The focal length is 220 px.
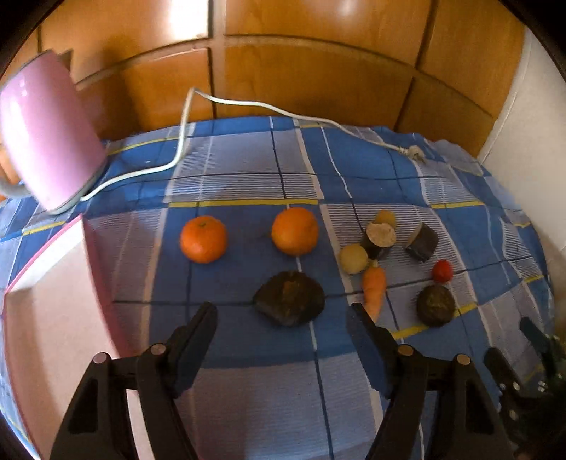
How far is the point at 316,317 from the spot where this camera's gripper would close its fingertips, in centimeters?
3.5

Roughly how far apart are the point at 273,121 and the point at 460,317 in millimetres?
380

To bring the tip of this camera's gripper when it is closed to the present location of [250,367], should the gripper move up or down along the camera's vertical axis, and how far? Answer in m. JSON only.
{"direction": "down", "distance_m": 0.052}

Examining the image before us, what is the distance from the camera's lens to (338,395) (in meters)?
0.13

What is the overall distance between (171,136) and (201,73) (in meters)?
0.12

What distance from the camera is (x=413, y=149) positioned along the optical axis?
0.30 m

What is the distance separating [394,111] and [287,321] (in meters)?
0.47

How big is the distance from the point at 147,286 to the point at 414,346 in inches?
9.45

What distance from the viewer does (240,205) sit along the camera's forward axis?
22.2cm

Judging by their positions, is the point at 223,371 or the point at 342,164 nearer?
the point at 223,371

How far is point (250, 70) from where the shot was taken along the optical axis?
10.94 inches

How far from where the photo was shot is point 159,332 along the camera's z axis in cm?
14.0

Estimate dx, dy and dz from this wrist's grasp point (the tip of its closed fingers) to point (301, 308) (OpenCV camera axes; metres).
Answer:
(0.014, 0.007, 0.013)

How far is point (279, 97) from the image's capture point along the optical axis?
327mm

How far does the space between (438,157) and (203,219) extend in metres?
0.48

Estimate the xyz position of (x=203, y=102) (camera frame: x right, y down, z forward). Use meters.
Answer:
(-0.139, -0.258, 0.311)

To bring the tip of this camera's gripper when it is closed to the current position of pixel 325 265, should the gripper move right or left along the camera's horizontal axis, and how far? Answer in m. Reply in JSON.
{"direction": "right", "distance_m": 0.040}

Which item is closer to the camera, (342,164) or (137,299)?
(137,299)

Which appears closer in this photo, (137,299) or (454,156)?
(137,299)

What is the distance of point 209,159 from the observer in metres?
0.26

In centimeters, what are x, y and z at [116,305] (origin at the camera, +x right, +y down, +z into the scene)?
(-14.3, 5.1, 14.5)

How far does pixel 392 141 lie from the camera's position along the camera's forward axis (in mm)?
352

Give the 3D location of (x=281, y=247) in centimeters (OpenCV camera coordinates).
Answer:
(0.0, 0.1, 18.0)

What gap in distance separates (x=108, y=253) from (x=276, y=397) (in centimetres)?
20.4

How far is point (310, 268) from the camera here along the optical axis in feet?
0.63

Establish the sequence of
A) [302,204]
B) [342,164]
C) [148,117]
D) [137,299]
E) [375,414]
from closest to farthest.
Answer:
1. [375,414]
2. [137,299]
3. [302,204]
4. [342,164]
5. [148,117]

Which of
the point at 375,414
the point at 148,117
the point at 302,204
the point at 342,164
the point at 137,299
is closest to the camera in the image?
the point at 375,414
